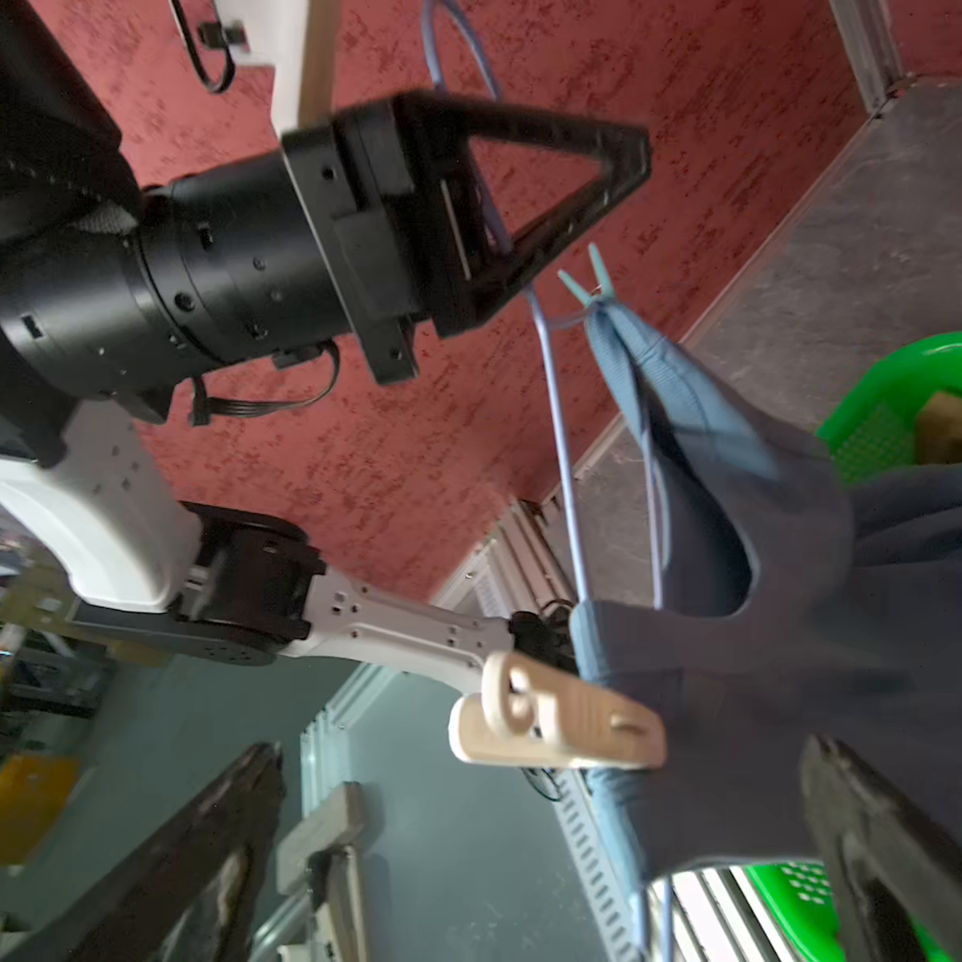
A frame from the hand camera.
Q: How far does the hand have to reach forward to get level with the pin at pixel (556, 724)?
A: 2.5 centimeters
